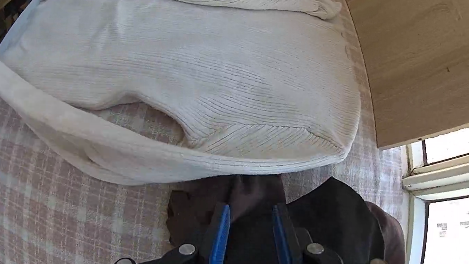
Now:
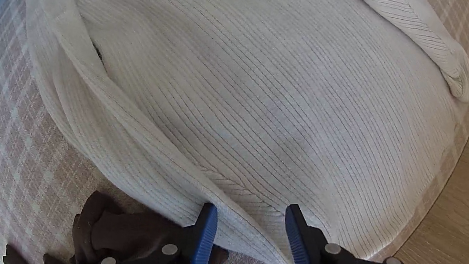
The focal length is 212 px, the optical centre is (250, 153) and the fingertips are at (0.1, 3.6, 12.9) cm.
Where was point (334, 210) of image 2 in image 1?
[312, 110]
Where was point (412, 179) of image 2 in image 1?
[341, 75]
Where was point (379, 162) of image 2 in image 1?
[312, 75]
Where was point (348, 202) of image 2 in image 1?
[316, 102]
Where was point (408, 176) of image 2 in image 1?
[336, 74]
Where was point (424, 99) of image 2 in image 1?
[308, 33]
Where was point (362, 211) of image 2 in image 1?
[327, 105]
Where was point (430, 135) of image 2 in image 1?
[329, 47]
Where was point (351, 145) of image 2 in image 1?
[290, 76]
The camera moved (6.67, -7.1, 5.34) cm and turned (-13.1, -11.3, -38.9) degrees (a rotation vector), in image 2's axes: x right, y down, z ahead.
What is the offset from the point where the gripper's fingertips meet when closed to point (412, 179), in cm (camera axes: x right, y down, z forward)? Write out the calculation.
Same point in image 1: (341, 75)
Lens distortion: too large to triangulate
Depth by eye ≈ 14.9 cm
Right of the camera ≈ 14.7 cm
Down from the camera ≈ 2.3 cm
From the fingertips = (right, down, depth) − fingertips = (14.7, 2.3, 14.9) − (0.1, 3.6, 12.9) = (14.6, -1.3, 2.0) cm
Is that point where the fingertips would close? no
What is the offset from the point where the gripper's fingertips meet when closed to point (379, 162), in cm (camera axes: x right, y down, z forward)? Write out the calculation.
Same point in image 1: (312, 75)
Lens distortion: too large to triangulate
Depth by eye ≈ 14.1 cm
Right of the camera ≈ 9.9 cm
Down from the camera ≈ 0.7 cm
From the fingertips = (right, down, depth) − fingertips = (9.9, 0.7, 14.1) − (0.1, 3.6, 12.9) = (9.8, -2.9, 1.2) cm
Is that point where the fingertips would close? no
